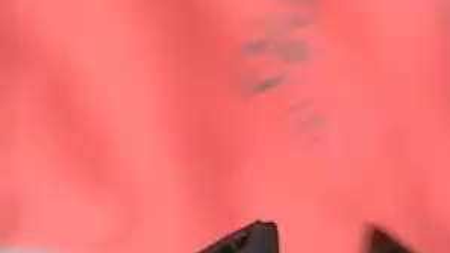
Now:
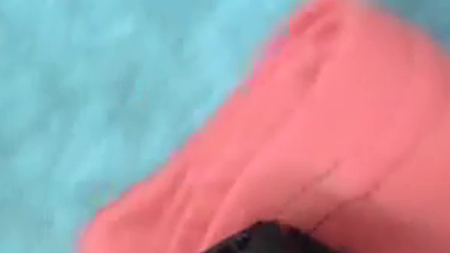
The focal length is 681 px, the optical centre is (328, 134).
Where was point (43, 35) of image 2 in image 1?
out of view
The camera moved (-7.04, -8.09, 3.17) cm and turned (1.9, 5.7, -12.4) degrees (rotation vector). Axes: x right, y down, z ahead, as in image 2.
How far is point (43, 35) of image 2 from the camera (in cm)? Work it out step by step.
In image 1: out of view, so can't triangulate
Estimated depth ≈ 12.4 cm
